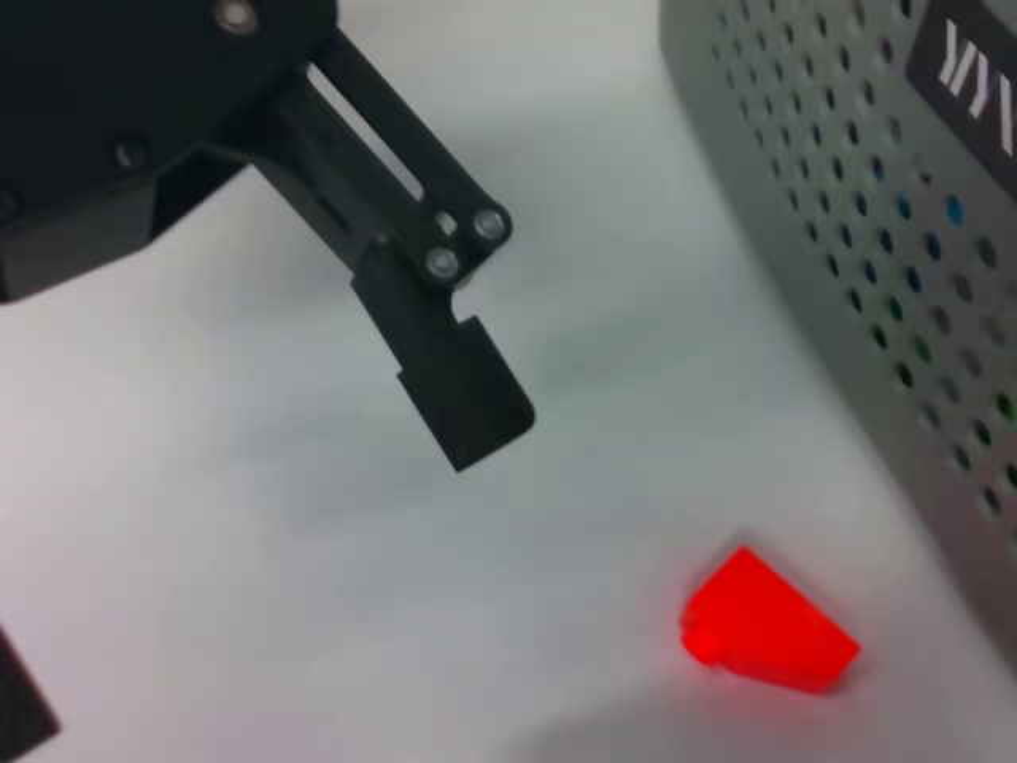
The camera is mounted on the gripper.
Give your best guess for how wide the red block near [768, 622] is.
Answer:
2.2 cm.
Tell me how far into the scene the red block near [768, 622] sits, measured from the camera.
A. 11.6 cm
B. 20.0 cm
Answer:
B
